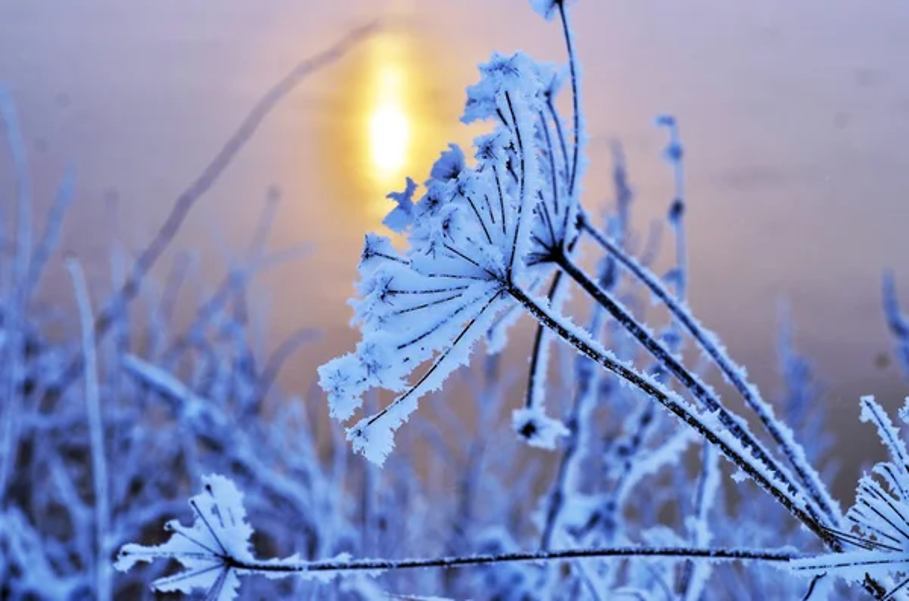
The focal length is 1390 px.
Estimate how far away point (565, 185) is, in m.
0.295
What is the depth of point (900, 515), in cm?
21.6
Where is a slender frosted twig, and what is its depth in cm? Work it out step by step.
Pixel: (520, 556)
Opposite edges: (229, 565), (797, 556)
Size in the image = sqrt((797 - 229)^2 + (565 - 556)^2) = 568 px
Actual size ≈ 11.0 cm
Depth = focal length * actual size / size in the image = 1390 * 11.0 / 568 = 26.9 cm
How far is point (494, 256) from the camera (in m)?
0.244
